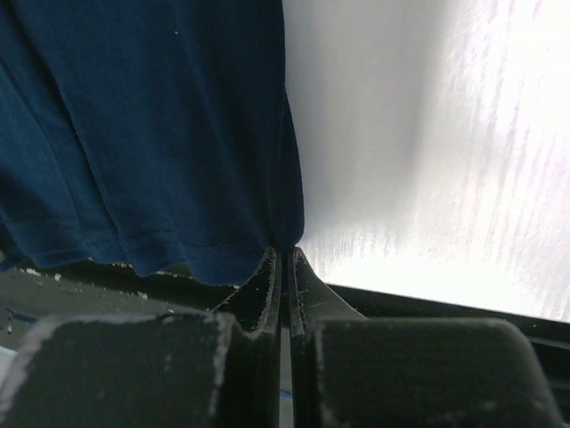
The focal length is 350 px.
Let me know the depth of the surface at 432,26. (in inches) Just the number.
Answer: 4.1
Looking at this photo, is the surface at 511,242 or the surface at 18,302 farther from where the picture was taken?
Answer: surface at 18,302
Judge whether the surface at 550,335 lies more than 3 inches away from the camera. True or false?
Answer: True.
